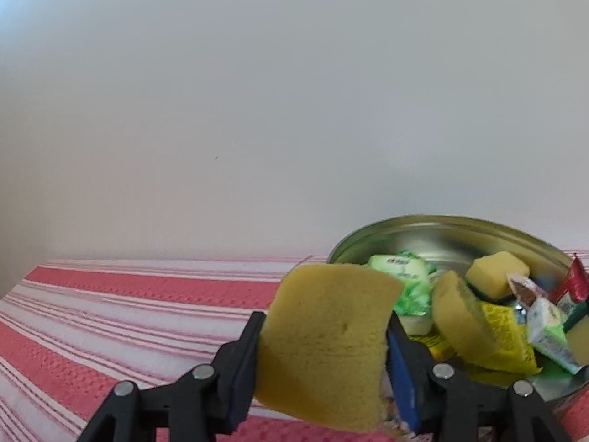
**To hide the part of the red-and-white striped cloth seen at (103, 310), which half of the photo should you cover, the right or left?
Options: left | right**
left

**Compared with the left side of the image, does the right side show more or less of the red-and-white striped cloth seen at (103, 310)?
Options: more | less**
less

